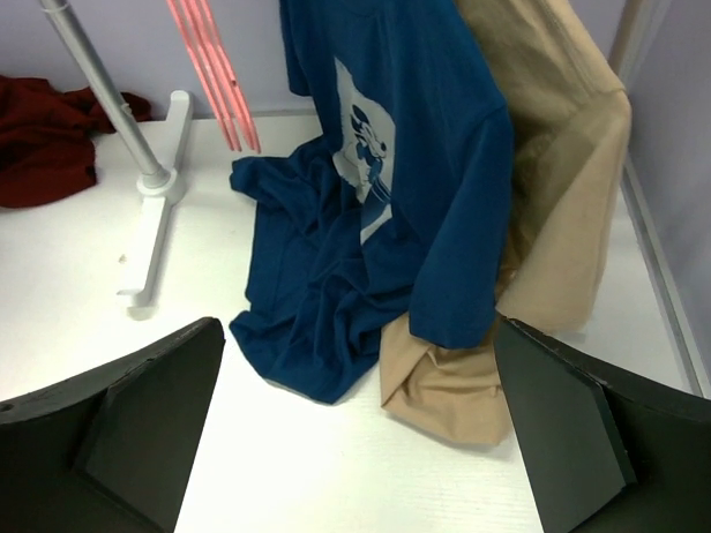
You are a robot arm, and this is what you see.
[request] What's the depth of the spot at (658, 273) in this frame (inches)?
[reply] around 20.2 inches
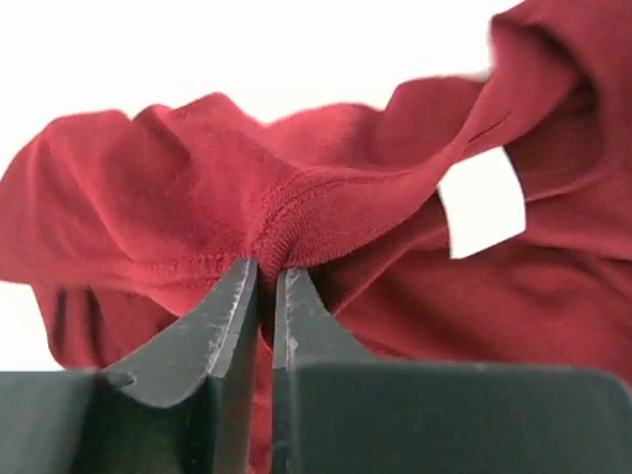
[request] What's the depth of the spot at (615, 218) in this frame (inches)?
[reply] around 10.0 inches
